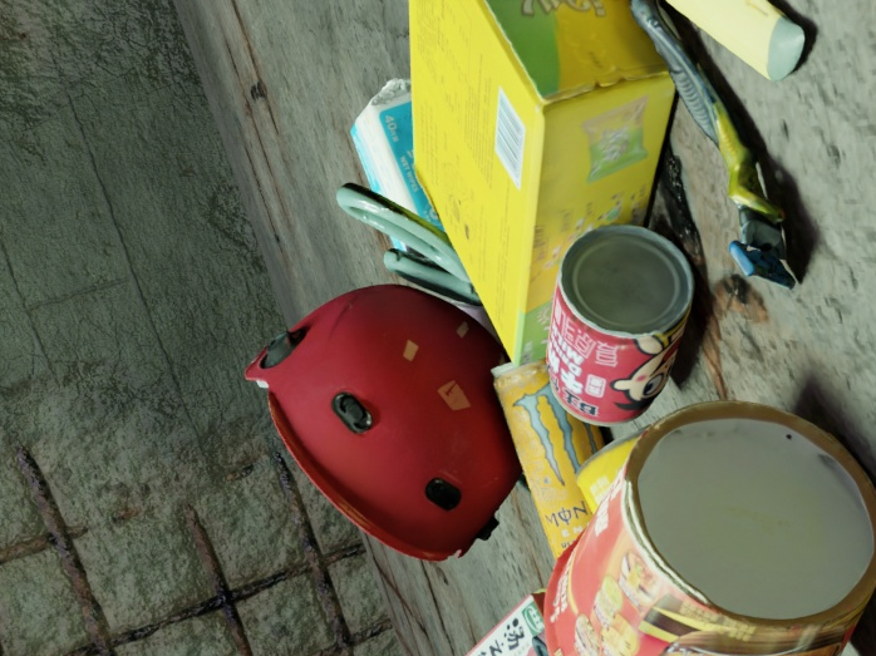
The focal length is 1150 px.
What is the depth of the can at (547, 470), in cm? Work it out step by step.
Opposite edges: (499, 366), (559, 556)
Actual size ≈ 13.3 cm
Apparent size = sqrt((559 - 499)^2 + (556 - 366)^2) = 199 px
Depth = focal length * actual size / apparent size = 1150 * 13.3 / 199 = 76.9 cm
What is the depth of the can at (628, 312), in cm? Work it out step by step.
Opposite edges: (617, 224), (617, 424)
Actual size ≈ 10.2 cm
Apparent size = 424 - 224 = 200 px
Depth = focal length * actual size / apparent size = 1150 * 10.2 / 200 = 58.6 cm
